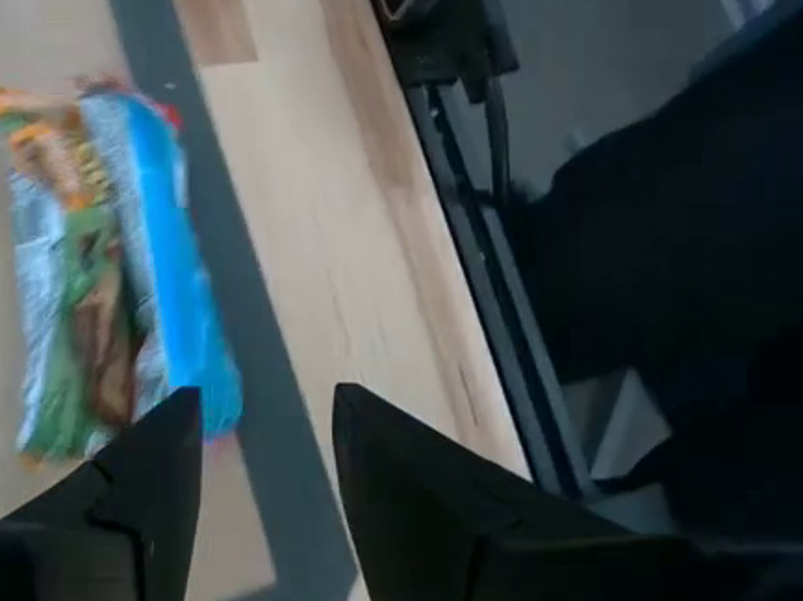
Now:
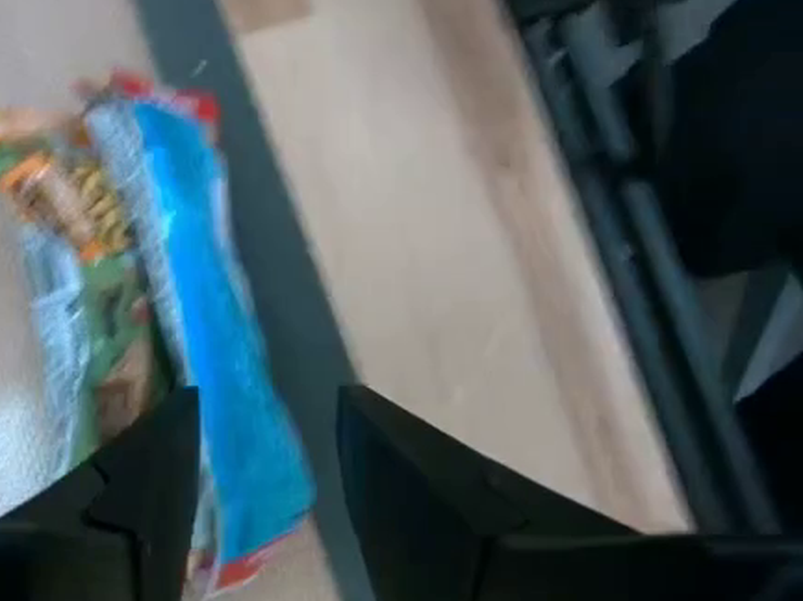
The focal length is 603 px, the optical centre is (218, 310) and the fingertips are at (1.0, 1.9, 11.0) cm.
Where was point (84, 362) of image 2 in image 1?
[60, 293]
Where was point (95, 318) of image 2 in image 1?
[74, 257]
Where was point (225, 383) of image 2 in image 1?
[182, 299]
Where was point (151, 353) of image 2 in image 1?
[120, 281]
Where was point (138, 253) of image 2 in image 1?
[115, 205]
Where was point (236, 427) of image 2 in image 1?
[189, 336]
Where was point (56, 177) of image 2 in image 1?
[53, 141]
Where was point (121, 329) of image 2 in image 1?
[96, 264]
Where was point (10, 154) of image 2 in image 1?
[19, 119]
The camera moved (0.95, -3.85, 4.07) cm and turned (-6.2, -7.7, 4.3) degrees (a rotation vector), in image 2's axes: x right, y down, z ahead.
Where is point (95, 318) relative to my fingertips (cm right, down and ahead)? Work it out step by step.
Match in image 1: (74, 257)
Lens distortion: small
With the camera's turn undone = (74, 257) rotated by (6.2, 7.7, -4.3) degrees = (150, 200)
Shift in y = 200 - 318 = -118 px
Pixels from centre = 200 - 310 = -110 px
Depth = (focal length * move down - pixels from centre * move ahead) / shift = (603 * (-3.85) - (-110) * 4.07) / (-118) = (-2321.55 - (-447.7)) / (-118) = -1873.85 / (-118) = 15.9 cm
Right of the camera = (x - centre x) * depth / focal length = (95 - 218) * 15.9 / 603 = -3.2 cm
Down from the camera = (y - centre y) * depth / focal length = (318 - 310) * 15.9 / 603 = 0.2 cm
Offset = (right, down, depth) - fingertips = (-3.2, 0.2, 15.9) - (1.0, 1.9, 11.0) = (-4.2, -1.7, 4.9) cm
Would closing now pinch that exact spot? no
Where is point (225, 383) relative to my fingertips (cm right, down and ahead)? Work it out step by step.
Match in image 1: (182, 299)
Lens distortion: small
With the camera's turn undone = (182, 299) rotated by (6.2, 7.7, -4.3) degrees = (260, 233)
Shift in y = 233 - 383 = -150 px
Pixels from centre = 233 - 310 = -77 px
Depth = (focal length * move down - pixels from centre * move ahead) / shift = (603 * (-3.85) - (-77) * 4.07) / (-150) = (-2321.55 - (-313.39)) / (-150) = -2008.16 / (-150) = 13.4 cm
Right of the camera = (x - centre x) * depth / focal length = (225 - 218) * 13.4 / 603 = 0.2 cm
Down from the camera = (y - centre y) * depth / focal length = (383 - 310) * 13.4 / 603 = 1.6 cm
Offset = (right, down, depth) - fingertips = (0.2, 1.6, 13.4) - (1.0, 1.9, 11.0) = (-0.8, -0.3, 2.4) cm
Would closing now pinch that exact spot? no
